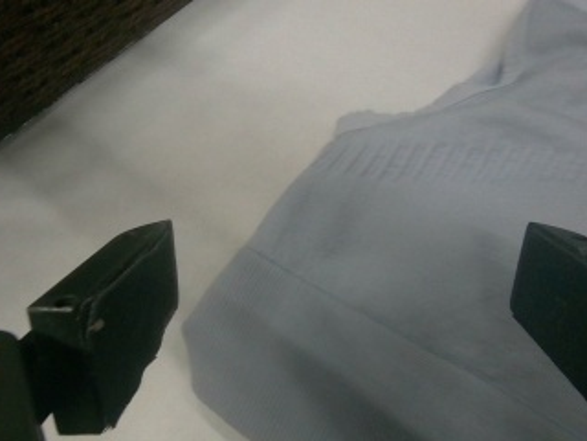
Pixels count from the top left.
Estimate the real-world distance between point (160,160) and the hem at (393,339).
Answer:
Just about 164 mm.
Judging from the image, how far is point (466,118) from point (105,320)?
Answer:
I get 132 mm.
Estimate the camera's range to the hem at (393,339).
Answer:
Around 110 mm.
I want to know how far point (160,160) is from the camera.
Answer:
I'd estimate 222 mm.
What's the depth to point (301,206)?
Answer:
Estimated at 150 mm.
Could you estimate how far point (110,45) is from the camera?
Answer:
It's roughly 271 mm from the lens.
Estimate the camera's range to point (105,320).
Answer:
The depth is 64 mm.
